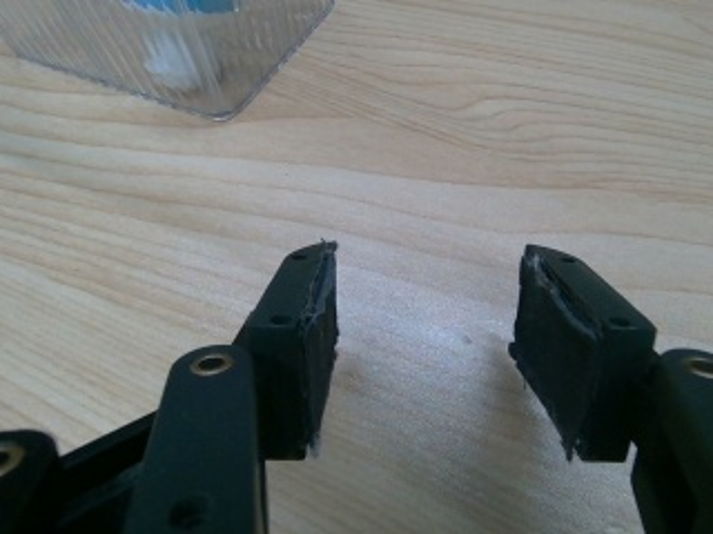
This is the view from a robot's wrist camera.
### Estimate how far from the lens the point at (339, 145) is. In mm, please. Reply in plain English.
Its depth is about 153 millimeters.

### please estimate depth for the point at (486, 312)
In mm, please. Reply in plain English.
About 119 millimeters from the camera.

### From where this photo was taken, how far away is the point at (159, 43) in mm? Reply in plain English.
144 millimeters from the camera.

